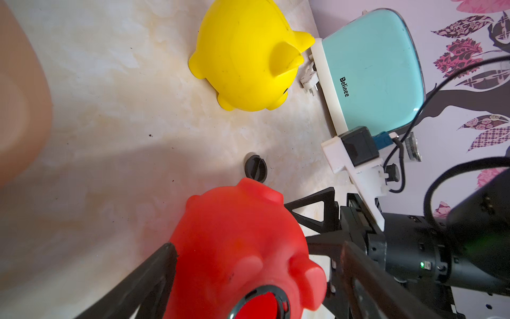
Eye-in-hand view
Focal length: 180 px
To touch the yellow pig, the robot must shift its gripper 0.9 cm left, 8.7 cm up and 12.4 cm forward.
